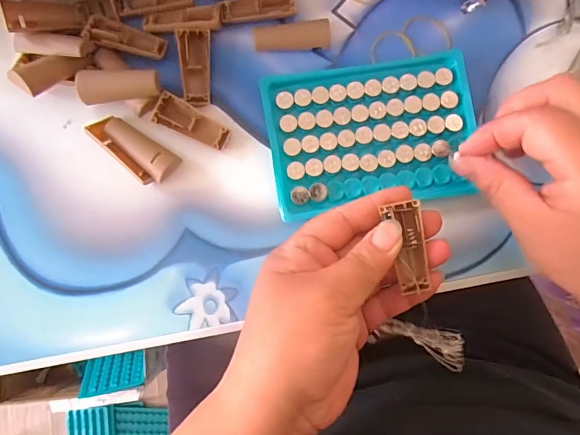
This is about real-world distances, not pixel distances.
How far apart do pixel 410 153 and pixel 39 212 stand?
0.241 m

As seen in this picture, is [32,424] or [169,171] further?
[32,424]

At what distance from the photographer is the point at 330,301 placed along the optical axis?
0.194 m

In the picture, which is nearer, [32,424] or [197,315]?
[197,315]

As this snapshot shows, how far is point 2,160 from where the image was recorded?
274 millimetres

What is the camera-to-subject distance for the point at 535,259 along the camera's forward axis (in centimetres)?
22.2

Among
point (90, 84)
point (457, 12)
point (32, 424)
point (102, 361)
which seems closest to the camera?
point (90, 84)

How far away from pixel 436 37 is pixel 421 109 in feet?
0.180

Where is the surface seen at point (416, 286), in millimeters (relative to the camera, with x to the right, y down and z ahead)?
(69, 37, 230)

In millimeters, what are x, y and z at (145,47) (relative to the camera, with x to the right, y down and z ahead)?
(-92, -109, 270)

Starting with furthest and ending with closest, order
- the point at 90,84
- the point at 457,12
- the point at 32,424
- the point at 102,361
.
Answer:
1. the point at 32,424
2. the point at 102,361
3. the point at 457,12
4. the point at 90,84

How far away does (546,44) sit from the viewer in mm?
287

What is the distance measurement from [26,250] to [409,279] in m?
0.233

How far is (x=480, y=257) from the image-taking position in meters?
0.270

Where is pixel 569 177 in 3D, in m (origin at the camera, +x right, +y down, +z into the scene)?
(0.127, -0.018, 0.194)

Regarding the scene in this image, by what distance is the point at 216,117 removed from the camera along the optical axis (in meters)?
0.273

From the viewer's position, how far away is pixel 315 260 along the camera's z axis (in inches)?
8.72

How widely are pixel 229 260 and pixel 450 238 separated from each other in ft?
0.468

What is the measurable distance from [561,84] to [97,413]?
84.4 centimetres

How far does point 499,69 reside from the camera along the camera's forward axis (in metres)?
0.289

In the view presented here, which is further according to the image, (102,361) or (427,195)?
(102,361)

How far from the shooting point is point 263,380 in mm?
185

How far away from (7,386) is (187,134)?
58.7cm
